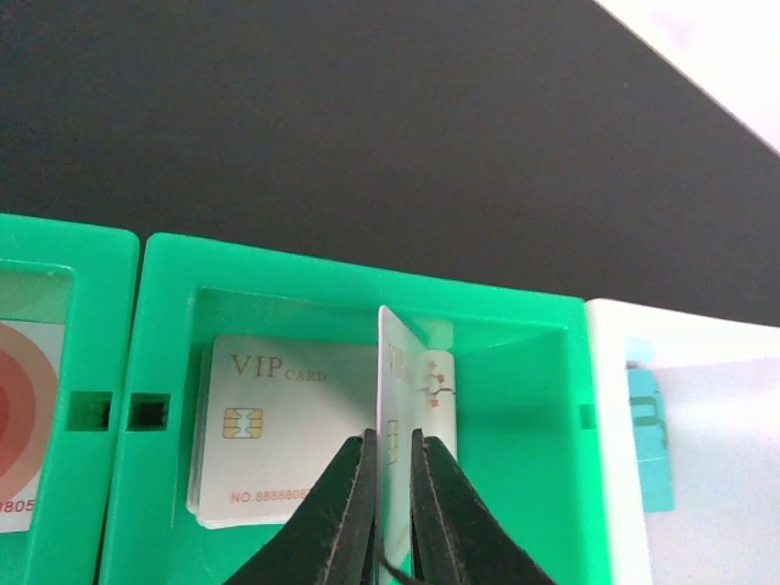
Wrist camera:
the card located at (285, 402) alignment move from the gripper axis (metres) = 0.034 left / 0.023 down
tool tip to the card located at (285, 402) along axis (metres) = 0.048
